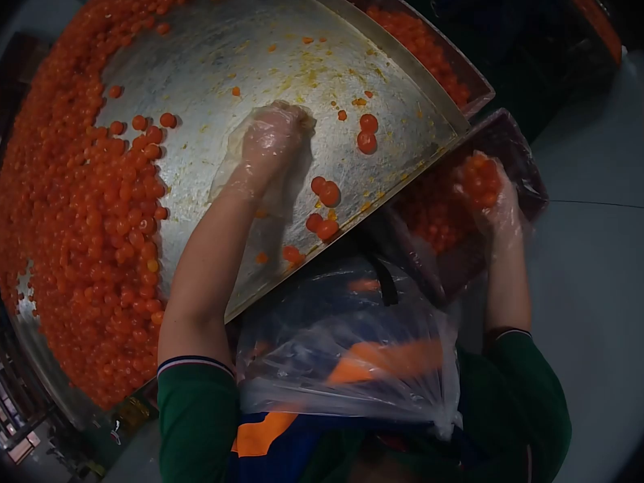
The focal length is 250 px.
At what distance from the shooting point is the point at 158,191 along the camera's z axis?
36.0 centimetres

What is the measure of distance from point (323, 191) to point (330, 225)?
51 millimetres

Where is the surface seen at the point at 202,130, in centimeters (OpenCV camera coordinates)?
(-20.2, -19.0, 35.7)

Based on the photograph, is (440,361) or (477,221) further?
(477,221)

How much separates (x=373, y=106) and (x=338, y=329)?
1.076ft

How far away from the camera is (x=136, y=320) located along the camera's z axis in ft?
1.22

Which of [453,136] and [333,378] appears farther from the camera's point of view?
[453,136]

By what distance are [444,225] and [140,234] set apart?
2.460 feet

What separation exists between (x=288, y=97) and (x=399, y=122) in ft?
0.59

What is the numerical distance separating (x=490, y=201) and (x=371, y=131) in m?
0.22

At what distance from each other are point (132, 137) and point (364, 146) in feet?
1.47

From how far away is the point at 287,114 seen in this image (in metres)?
0.28

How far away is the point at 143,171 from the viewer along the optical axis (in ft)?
1.15

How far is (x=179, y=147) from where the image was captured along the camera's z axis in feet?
1.19

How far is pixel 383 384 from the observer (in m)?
0.16

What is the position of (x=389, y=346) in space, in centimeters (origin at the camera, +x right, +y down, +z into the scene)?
(6.0, 9.2, 20.0)

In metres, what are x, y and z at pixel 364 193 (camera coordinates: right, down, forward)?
(0.065, -0.072, 0.367)

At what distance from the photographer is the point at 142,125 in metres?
0.35

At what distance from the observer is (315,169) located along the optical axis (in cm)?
36.5

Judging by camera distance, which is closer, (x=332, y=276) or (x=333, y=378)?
(x=333, y=378)

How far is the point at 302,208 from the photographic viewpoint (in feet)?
1.22
